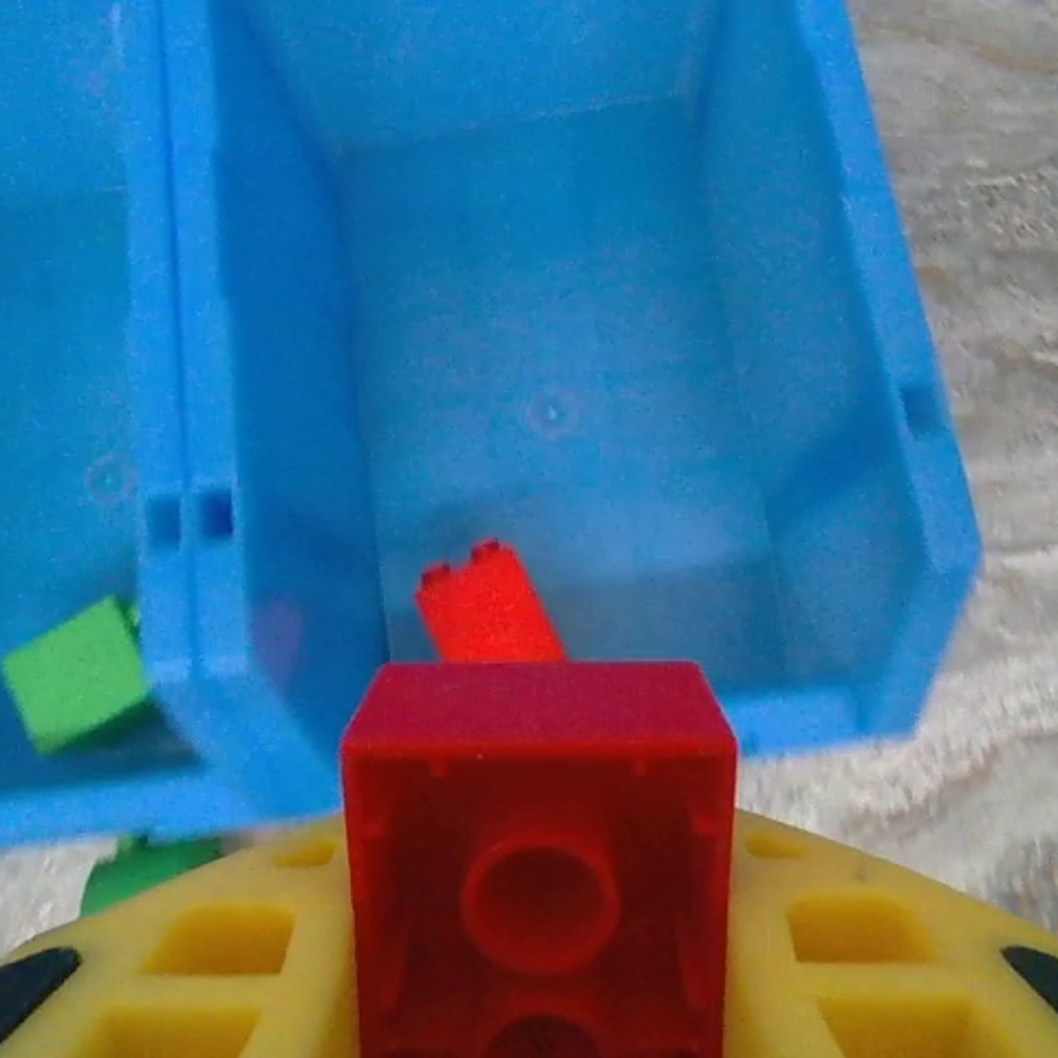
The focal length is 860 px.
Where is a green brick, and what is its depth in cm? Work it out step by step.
Location: (73, 682)
Edges: (57, 627), (102, 728)
Apparent size = sqrt((102 - 57)^2 + (728 - 627)^2) = 111 px
Actual size ≈ 3.3 cm
Distance = focal length * actual size / apparent size = 860 * 3.3 / 111 = 25.6 cm
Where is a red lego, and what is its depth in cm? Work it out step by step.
Location: (538, 810)
Edges: (351, 860), (728, 860)
Apparent size = 728 - 351 = 377 px
Actual size ≈ 3.0 cm
Distance = focal length * actual size / apparent size = 860 * 3.0 / 377 = 6.8 cm
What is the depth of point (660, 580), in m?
0.272
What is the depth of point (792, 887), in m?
0.072
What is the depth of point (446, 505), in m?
0.282
